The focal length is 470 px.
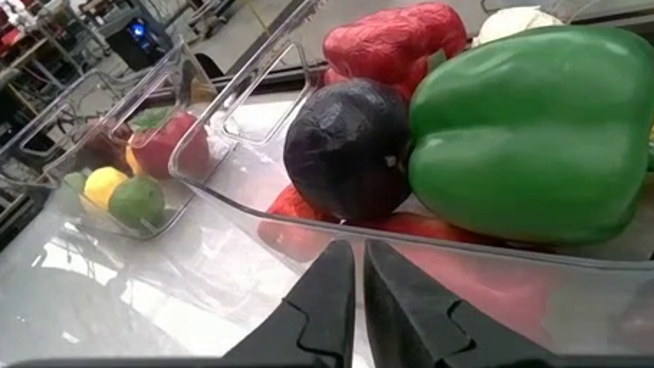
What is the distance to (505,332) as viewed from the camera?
0.213 feet

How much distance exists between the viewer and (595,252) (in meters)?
0.189

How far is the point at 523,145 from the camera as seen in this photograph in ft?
0.496

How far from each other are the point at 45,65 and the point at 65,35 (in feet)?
0.974

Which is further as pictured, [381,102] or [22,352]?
[22,352]

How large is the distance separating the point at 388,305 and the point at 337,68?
20.1 cm

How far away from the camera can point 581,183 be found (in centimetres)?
14.7

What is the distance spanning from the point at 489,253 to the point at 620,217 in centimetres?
4.4

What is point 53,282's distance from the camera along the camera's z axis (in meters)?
0.437

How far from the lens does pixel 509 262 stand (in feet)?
0.569

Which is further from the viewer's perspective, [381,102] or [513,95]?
[381,102]

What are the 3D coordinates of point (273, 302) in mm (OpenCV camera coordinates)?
(-32, 70, 274)

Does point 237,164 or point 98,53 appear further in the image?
point 98,53

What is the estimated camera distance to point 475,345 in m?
0.061

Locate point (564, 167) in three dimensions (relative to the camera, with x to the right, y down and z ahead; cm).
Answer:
(7.4, -0.5, 14.7)

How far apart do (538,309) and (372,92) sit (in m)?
0.109

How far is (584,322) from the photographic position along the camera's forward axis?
175mm

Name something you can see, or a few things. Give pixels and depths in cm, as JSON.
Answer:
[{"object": "green pepper", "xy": [538, 137], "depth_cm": 14.9}]
